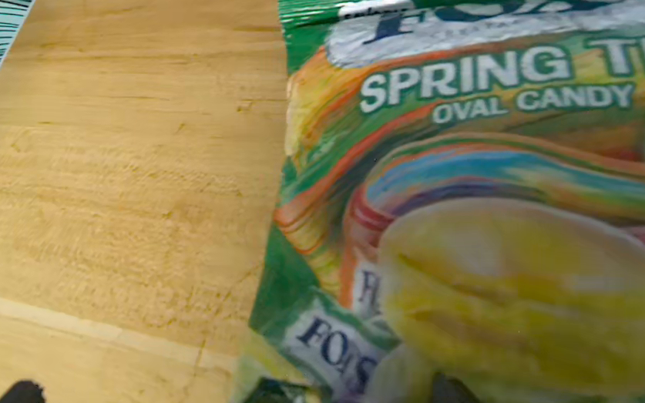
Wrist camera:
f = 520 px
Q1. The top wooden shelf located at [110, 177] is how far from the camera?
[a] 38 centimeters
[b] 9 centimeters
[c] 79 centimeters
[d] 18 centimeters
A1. d

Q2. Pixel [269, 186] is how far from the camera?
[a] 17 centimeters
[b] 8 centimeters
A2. a

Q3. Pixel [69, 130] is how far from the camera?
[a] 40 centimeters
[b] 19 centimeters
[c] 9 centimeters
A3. b

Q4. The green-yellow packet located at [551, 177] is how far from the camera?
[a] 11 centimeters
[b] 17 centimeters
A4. a

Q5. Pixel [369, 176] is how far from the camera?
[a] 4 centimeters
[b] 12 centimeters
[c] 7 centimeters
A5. b

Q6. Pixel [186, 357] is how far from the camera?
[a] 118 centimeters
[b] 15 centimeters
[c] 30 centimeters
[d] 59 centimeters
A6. b

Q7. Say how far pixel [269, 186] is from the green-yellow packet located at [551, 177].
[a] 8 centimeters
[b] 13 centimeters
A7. a

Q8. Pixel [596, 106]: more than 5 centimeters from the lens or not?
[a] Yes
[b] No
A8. a

